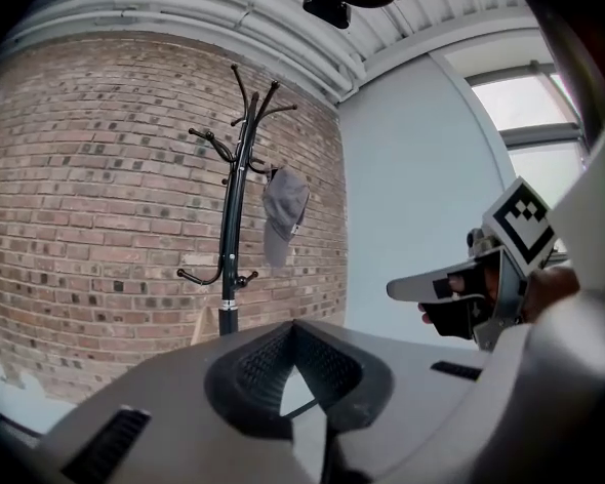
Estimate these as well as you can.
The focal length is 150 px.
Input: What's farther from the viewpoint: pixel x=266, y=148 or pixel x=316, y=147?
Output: pixel x=316, y=147
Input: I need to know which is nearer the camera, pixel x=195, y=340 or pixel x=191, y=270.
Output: pixel x=195, y=340
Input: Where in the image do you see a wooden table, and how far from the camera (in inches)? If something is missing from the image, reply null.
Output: null
